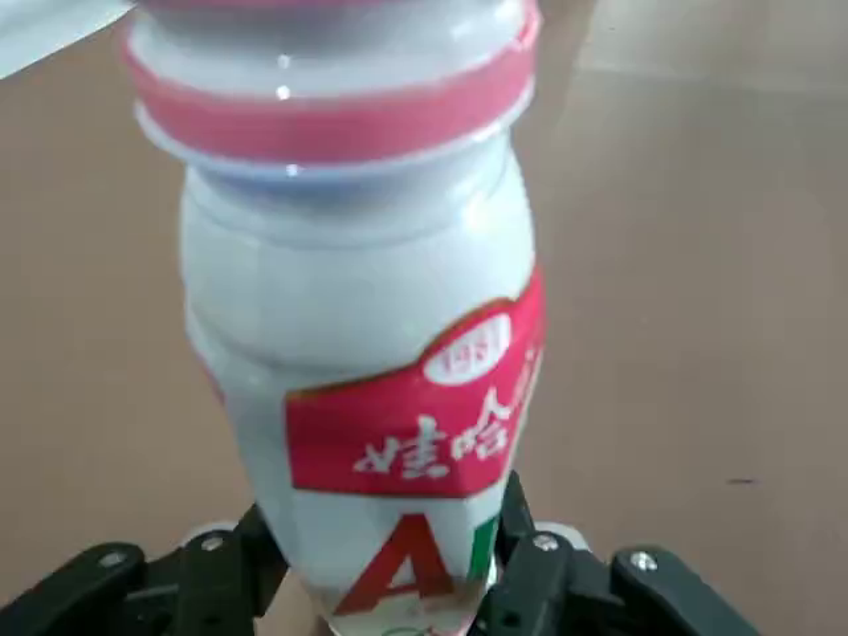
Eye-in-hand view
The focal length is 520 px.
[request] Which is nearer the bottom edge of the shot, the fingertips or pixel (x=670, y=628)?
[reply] pixel (x=670, y=628)
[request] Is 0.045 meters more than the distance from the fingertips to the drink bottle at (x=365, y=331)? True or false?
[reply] false
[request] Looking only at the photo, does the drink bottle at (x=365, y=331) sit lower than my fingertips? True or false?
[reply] false
